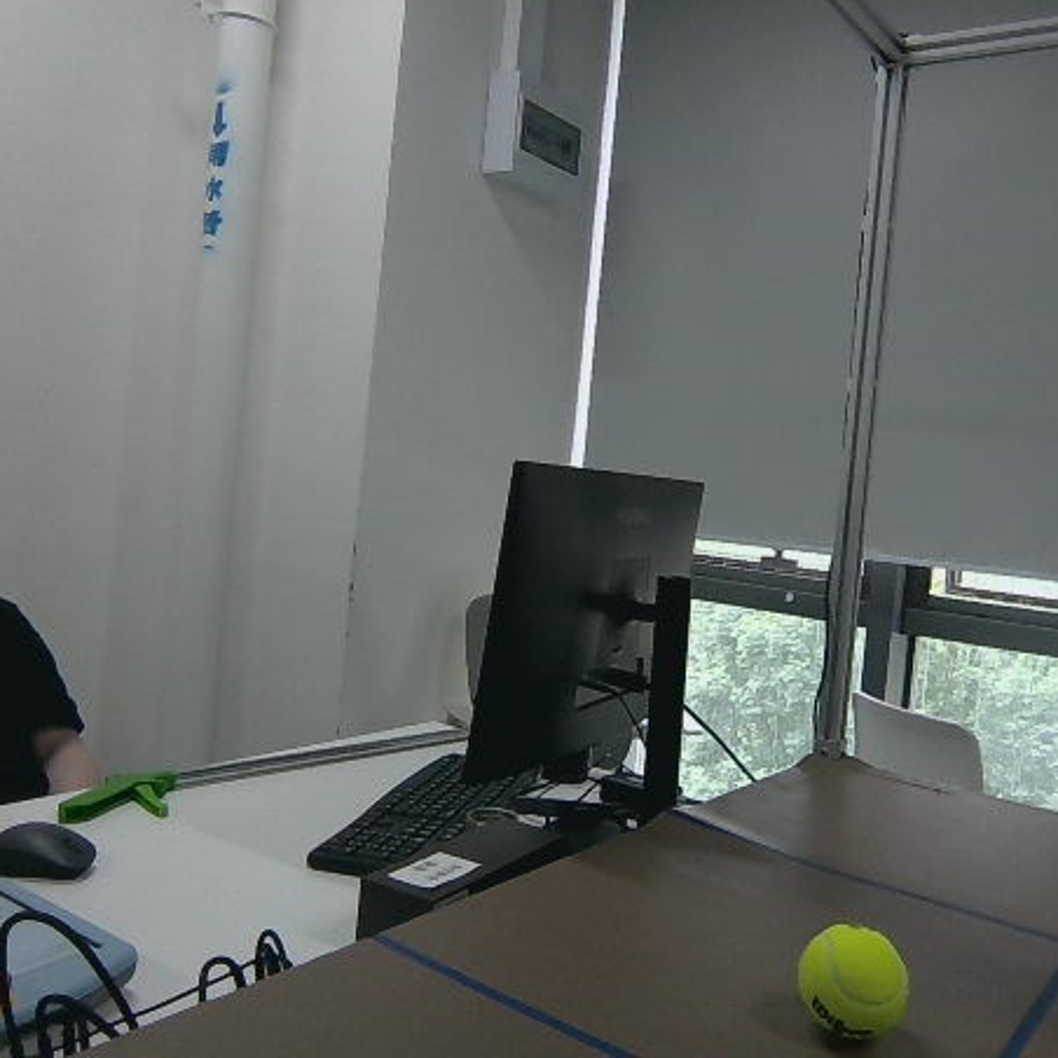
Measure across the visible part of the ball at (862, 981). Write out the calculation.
Real span ≈ 6.7 cm
Edges: (799, 981), (907, 981)
Span in pixels = 907 − 799 = 108 px
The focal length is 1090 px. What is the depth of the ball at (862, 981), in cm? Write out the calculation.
Depth = focal length × real span / span in pixels = 1090 × 6.7 / 108 = 67.6 cm
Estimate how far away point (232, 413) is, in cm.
253.2
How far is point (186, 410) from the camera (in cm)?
252.1
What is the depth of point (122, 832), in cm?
119.7
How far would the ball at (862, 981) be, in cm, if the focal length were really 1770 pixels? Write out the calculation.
Depth = focal length × real span / span in pixels = 1770 × 6.7 / 108 = 109.8 cm
